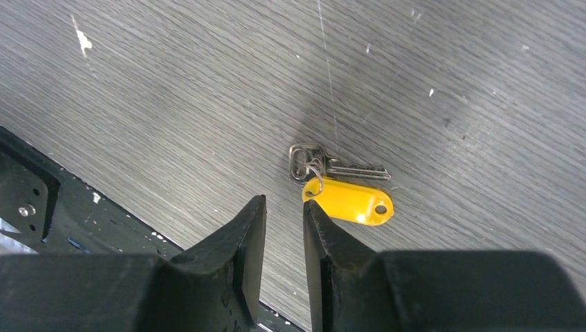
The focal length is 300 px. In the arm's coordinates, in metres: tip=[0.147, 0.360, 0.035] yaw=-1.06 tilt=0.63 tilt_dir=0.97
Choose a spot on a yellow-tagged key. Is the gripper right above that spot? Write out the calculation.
Yellow-tagged key: pixel (354, 203)
Going straight down, the gripper lands at: (296, 188)
Gap right in the picture ~ 0.034 m
Gap up in the picture ~ -0.002 m
Picture right, in the arm's axes = (cos(yaw), sin(yaw)) = (cos(-1.06), sin(-1.06)) = (0.489, -0.872)
Picture up, in the arm's axes = (-sin(yaw), cos(yaw)) = (0.872, 0.489)
Move = gap right * picture right + gap up * picture up = 0.034 * (0.489, -0.872) + (-0.002) * (0.872, 0.489) = (0.015, -0.031) m
Target = tip + move = (0.147, 0.360) + (0.015, -0.031) = (0.162, 0.329) m
Length of the move = sqrt(0.015**2 + (-0.031)**2) = 0.034 m
Lined up (within 0.02 m)? 0.034 >= 0.02, so no
